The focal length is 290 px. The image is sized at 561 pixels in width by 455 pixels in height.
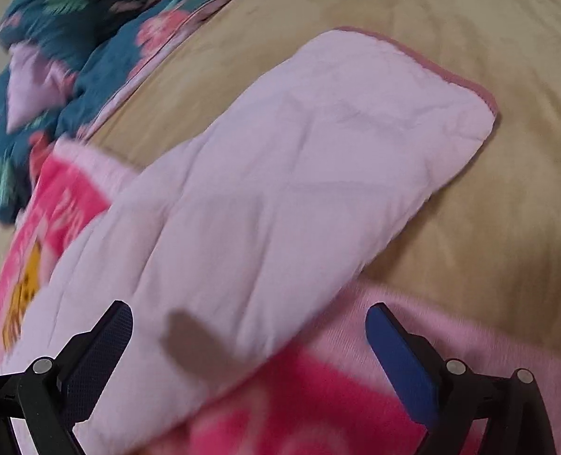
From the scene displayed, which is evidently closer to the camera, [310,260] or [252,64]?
[310,260]

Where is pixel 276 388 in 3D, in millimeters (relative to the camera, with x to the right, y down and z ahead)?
(0, 70, 111)

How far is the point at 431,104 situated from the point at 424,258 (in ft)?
0.26

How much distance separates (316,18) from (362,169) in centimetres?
23.6

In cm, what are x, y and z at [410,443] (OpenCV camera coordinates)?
(5.5, 8.5, 8.2)

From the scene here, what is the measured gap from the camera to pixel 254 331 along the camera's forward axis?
4.35 inches

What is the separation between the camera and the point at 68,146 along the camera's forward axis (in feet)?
1.20

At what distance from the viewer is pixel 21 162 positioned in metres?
0.42

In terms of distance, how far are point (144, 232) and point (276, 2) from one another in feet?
1.20

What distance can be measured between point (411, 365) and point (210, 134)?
173mm

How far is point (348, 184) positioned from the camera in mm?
123

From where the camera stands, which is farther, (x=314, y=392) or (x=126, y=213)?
(x=126, y=213)

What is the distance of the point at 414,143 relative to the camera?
0.12 m

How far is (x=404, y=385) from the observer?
7.6cm

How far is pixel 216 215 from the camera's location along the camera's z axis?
0.465 ft

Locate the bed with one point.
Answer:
(486, 11)

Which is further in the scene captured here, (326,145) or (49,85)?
(49,85)

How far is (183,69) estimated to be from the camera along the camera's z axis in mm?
326
